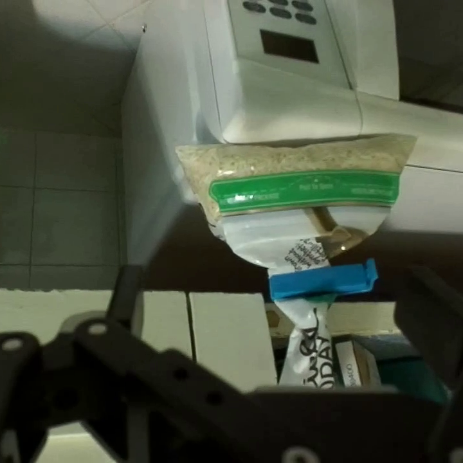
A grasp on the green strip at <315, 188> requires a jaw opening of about 1.8 centimetres.
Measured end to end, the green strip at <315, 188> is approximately 10.7 centimetres.
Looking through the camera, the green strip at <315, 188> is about 25.6 centimetres away.
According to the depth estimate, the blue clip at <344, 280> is 26.1 centimetres from the camera.
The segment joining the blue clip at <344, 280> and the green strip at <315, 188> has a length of 5.4 centimetres.
